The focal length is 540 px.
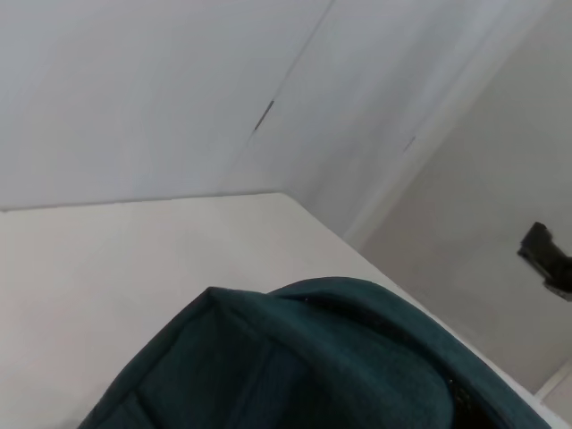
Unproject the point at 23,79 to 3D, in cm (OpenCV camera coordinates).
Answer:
(-16.7, -8.9, 35.8)

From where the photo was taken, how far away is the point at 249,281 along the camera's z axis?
0.542m

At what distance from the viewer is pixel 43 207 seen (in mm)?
452

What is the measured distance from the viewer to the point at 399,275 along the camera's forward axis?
1.355m

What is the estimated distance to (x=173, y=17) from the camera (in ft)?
1.370

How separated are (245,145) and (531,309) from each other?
2.908 ft

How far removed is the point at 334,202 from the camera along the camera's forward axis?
1.008 metres

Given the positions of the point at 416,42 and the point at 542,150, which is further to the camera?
the point at 542,150

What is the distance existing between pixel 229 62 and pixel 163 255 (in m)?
0.188

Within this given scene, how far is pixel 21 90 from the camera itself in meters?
0.362

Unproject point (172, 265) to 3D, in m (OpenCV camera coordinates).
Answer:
(-0.097, 0.044, 0.487)

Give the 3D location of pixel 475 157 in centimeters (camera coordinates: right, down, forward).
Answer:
(44.7, -13.6, 125.5)

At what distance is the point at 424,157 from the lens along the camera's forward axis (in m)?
1.247

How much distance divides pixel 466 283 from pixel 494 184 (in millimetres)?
239

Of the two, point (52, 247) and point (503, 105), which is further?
point (503, 105)

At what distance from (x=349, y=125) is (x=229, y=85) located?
0.326m

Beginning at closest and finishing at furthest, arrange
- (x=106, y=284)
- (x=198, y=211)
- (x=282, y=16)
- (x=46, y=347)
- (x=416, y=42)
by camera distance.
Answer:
(x=46, y=347) < (x=106, y=284) < (x=282, y=16) < (x=198, y=211) < (x=416, y=42)

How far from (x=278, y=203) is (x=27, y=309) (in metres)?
0.478

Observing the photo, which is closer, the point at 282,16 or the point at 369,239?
the point at 282,16

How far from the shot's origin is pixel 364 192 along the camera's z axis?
1.104m

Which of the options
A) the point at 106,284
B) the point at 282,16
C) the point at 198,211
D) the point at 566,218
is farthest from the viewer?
the point at 566,218

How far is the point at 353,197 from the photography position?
3.504 ft

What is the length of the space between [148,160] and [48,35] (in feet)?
0.592
